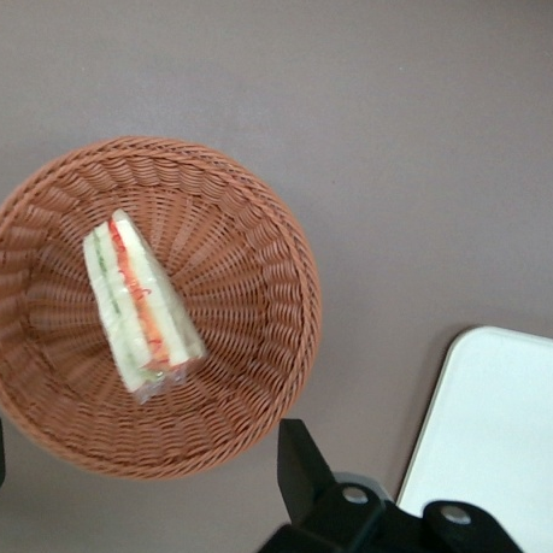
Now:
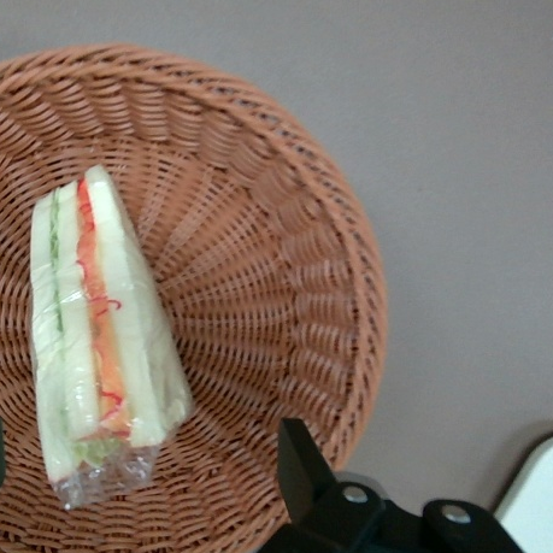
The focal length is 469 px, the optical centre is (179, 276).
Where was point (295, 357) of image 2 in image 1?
[270, 310]
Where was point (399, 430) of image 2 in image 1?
[354, 349]
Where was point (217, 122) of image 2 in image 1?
[188, 170]
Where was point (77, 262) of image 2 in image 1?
[119, 271]
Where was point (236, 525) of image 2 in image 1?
[249, 424]
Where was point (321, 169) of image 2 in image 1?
[258, 188]
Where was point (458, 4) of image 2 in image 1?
[332, 60]
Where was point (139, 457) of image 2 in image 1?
[175, 369]
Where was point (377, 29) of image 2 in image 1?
[283, 85]
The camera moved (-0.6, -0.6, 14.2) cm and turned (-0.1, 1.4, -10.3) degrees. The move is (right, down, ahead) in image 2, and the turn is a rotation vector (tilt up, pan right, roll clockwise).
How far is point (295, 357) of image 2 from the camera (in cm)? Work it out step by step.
In image 1: (270, 310)
Lens distortion: small
Corrected for the turn = (270, 310) rotated by (0.1, -1.4, 10.3) degrees = (251, 324)
Parallax in x = 251 − 295 = -44 px
Pixels from centre = 251 − 179 = 72 px
Depth = (focal length × move right − pixels from centre × move ahead) / parallax = (469 × (-0.6) − 72 × 14.2) / (-44) = (-281.4 − 1022.4) / (-44) = -1303.8 / (-44) = 29.6 cm
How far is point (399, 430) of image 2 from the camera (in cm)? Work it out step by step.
In image 1: (354, 349)
Lens distortion: small
Corrected for the turn = (354, 349) rotated by (0.1, -1.4, 10.3) degrees = (325, 376)
Parallax in x = 325 − 399 = -74 px
Pixels from centre = 325 − 179 = 146 px
Depth = (focal length × move right − pixels from centre × move ahead) / parallax = (469 × (-0.6) − 146 × 14.2) / (-74) = (-281.4 − 2073.2) / (-74) = -2354.6 / (-74) = 31.8 cm
